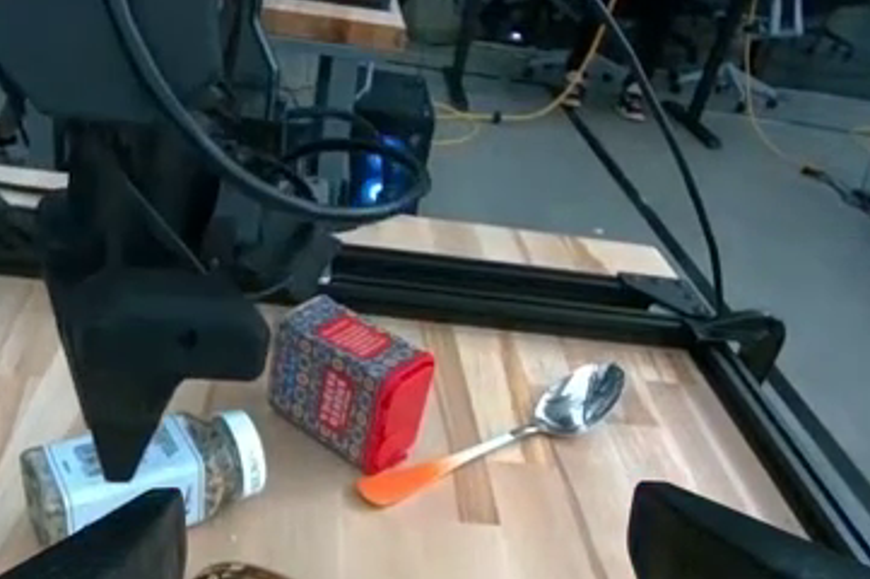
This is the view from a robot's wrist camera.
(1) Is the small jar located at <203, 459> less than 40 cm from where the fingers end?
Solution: Yes
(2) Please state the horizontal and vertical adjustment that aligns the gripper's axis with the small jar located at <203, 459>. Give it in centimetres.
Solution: Left 8.2 cm; down 10.1 cm
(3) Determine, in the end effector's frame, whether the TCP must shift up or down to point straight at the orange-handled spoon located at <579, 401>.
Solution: Down
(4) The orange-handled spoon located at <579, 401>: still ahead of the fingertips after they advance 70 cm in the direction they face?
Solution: No
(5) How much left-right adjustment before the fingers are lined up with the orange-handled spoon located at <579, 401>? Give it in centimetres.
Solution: Right 12.8 cm
